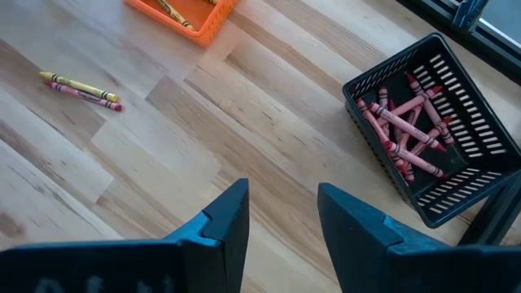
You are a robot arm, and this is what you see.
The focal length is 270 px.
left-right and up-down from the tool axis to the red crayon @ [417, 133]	right by 146 mm; down by 27 mm
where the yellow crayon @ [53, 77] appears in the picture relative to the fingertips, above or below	above
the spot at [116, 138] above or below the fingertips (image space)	above
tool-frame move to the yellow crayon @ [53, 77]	left by 252 mm; up by 25 mm; forward by 210 mm
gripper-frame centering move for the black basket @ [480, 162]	right by 217 mm; down by 56 mm
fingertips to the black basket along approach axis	158 mm
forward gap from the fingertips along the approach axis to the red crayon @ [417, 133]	163 mm
